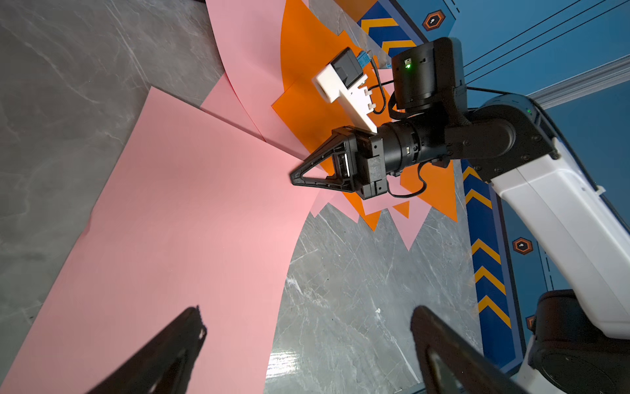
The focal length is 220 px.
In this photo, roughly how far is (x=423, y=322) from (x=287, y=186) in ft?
0.81

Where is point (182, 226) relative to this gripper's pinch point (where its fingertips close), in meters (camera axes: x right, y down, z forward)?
(-0.132, -0.018, 0.137)

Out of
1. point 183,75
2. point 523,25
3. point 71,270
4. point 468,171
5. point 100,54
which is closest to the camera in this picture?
point 71,270

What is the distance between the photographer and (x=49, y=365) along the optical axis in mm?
165

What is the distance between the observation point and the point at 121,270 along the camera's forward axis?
199mm

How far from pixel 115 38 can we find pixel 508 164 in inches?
16.44

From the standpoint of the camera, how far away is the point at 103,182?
20.2cm

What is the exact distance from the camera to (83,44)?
0.690 feet

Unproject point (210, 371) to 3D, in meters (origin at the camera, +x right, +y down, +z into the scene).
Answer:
(-0.099, 0.170, 0.225)

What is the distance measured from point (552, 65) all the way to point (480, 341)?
738mm

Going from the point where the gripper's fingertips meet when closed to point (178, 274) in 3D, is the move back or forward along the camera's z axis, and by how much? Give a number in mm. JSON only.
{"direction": "forward", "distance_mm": 127}

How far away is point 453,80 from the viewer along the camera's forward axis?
0.23m

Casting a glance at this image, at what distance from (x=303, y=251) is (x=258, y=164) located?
13.0 centimetres

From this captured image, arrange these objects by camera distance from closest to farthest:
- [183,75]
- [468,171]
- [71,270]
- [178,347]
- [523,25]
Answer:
[178,347]
[71,270]
[183,75]
[523,25]
[468,171]

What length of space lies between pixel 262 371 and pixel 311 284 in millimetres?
110

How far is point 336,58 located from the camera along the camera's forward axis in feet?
0.74

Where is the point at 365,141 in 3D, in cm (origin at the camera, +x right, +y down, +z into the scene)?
(6.4, -5.5, 24.8)

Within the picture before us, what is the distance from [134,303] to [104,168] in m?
0.12

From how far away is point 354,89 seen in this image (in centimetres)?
24.1

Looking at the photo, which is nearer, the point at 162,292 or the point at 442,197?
the point at 162,292

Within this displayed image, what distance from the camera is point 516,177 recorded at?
218mm

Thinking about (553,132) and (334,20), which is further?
(334,20)

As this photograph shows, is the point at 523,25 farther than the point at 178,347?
Yes

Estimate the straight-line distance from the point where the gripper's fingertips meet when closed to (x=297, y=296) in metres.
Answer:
0.22

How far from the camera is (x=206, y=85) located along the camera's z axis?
0.902 feet

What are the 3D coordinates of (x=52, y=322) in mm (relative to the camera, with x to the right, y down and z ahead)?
(-197, 94, 170)

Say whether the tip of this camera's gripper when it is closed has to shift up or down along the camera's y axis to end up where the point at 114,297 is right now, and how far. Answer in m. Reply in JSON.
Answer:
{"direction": "down", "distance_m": 0.035}
